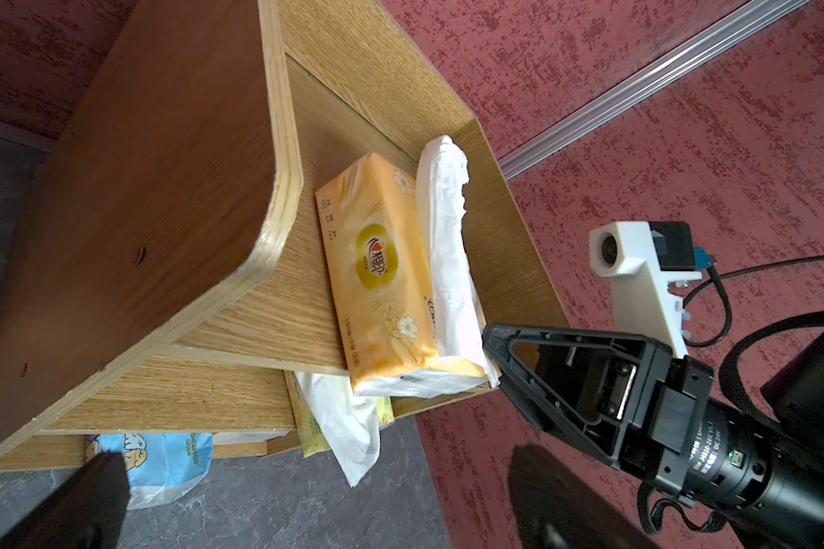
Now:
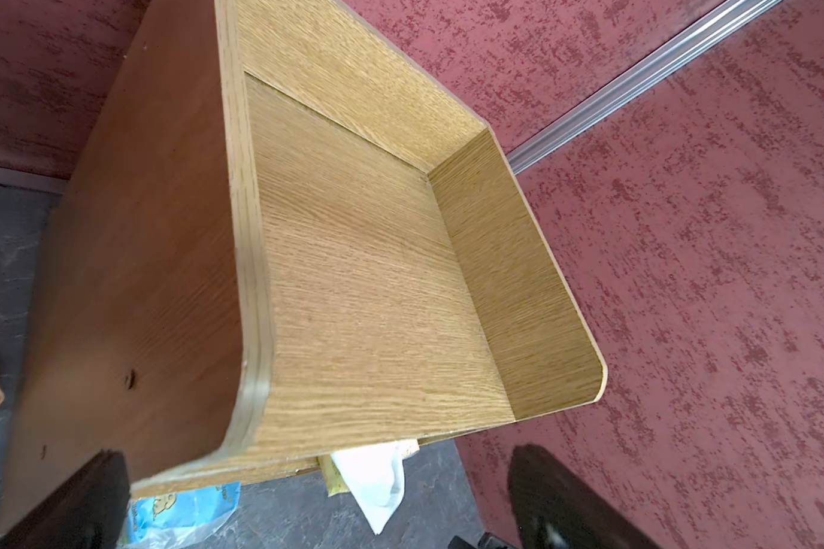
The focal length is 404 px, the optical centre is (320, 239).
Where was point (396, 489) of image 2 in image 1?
[372, 450]
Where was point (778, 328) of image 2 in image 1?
[726, 340]
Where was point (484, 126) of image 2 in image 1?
[472, 117]
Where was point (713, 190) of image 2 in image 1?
[672, 210]
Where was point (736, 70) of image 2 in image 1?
[695, 103]
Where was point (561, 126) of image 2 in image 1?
[538, 143]
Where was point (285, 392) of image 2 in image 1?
[283, 304]
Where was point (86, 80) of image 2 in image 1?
[89, 35]
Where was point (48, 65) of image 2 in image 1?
[54, 14]
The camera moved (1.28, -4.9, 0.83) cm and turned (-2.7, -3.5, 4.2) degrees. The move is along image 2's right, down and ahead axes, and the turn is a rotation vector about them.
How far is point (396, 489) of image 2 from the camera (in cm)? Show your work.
In image 1: (372, 450)
Lens distortion: small, but non-square pixels can throw off triangulation
Depth ~ 33.7 cm
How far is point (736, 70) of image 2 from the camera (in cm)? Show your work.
In image 1: (695, 103)
Lens distortion: small, but non-square pixels can throw off triangulation
Depth ~ 61.6 cm
